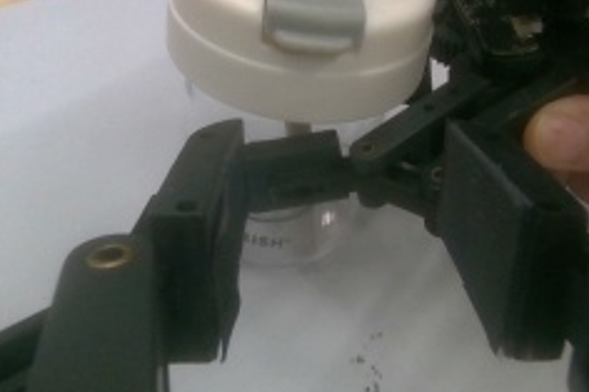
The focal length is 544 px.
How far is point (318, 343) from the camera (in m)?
0.194
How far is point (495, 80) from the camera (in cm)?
16.0
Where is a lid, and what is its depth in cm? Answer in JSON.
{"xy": [300, 33], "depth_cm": 13.4}
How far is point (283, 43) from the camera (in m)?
0.134
